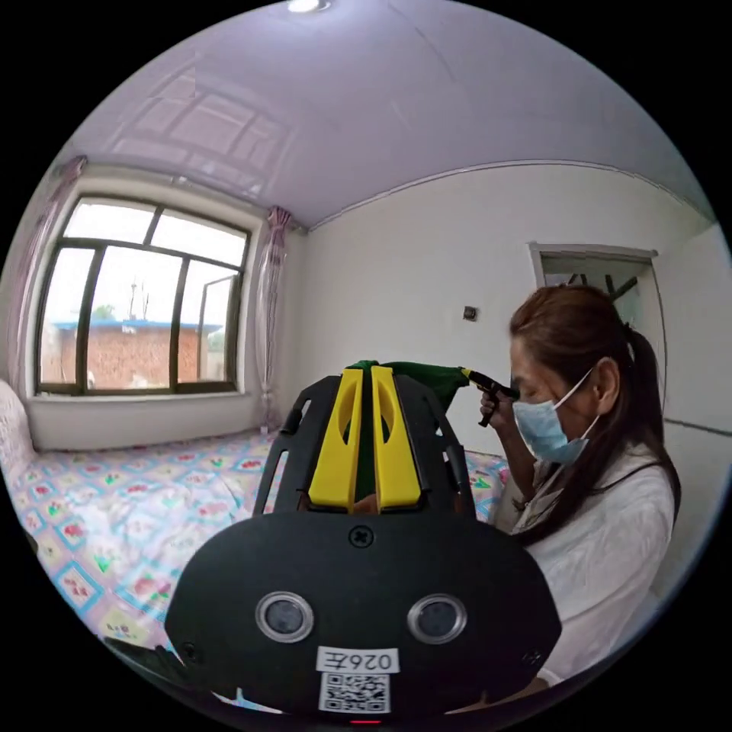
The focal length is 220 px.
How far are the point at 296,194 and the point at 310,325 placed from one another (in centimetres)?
157.2

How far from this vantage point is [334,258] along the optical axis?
2267mm

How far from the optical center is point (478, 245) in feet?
4.957

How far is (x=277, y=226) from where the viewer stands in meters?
2.041

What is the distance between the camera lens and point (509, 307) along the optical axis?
140.5 cm

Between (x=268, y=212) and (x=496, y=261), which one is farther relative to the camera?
(x=268, y=212)

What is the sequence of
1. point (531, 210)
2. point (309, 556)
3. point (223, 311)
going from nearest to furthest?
point (309, 556)
point (531, 210)
point (223, 311)

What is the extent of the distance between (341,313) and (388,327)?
58.9 centimetres

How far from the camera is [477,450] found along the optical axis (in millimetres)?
1472

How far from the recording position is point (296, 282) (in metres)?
2.463

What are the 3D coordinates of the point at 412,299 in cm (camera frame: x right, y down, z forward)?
(35.3, -63.5, 179.9)

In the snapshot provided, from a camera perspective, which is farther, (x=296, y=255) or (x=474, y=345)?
(x=296, y=255)

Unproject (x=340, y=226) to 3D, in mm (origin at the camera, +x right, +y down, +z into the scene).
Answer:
(-378, -1758, 2251)

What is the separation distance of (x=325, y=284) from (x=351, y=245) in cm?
53.8

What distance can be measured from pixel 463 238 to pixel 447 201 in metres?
0.486

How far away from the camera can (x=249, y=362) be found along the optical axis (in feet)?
6.849

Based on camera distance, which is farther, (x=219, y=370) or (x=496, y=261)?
(x=219, y=370)

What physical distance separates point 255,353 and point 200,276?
3.560 feet

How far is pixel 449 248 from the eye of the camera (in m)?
1.637

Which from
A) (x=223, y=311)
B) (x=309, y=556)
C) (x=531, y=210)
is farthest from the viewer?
(x=223, y=311)

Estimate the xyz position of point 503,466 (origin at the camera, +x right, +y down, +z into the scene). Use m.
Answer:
(0.909, 0.647, 1.237)

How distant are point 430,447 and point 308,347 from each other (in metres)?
2.486

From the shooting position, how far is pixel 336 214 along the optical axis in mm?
2281
